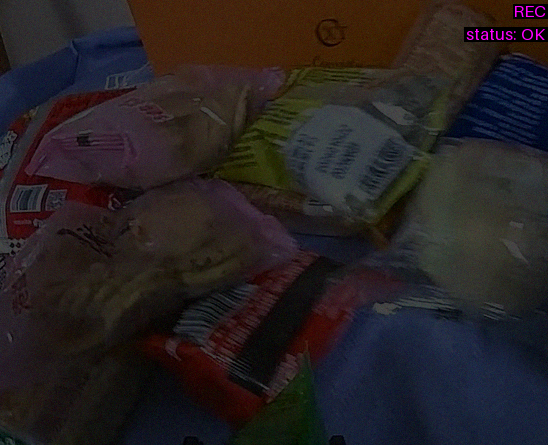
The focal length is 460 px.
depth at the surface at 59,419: 12 cm
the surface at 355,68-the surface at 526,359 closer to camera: The surface at 526,359
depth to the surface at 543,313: 14 cm
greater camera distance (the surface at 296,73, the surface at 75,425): The surface at 296,73
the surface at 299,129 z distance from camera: 17 cm
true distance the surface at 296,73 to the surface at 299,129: 5 cm
